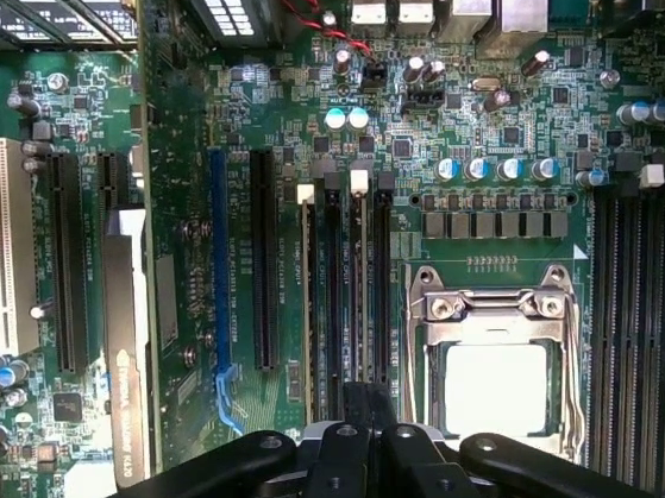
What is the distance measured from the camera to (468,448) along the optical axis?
10.5 centimetres

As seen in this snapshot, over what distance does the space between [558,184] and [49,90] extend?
0.216 m

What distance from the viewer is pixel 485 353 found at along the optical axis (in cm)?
19.5

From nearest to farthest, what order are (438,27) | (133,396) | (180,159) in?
1. (133,396)
2. (180,159)
3. (438,27)

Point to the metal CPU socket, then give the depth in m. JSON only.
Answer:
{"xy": [497, 369], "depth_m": 0.195}

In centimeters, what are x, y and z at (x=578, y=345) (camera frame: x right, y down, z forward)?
(10.6, 4.2, 20.1)

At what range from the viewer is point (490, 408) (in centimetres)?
19.5

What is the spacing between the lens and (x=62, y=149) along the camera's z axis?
193mm

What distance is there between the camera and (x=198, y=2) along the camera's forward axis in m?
0.153

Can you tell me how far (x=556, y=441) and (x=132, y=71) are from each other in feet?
0.778

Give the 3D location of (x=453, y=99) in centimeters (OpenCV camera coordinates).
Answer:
(5.0, -6.2, 19.5)

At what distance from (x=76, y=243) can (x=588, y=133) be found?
219 millimetres

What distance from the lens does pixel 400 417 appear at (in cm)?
19.8

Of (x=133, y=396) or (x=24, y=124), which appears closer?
(x=133, y=396)

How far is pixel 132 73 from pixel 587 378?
232 millimetres

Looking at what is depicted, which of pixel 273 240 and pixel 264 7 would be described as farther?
pixel 273 240

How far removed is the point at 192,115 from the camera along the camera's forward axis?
0.161 m

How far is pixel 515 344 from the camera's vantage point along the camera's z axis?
195 millimetres
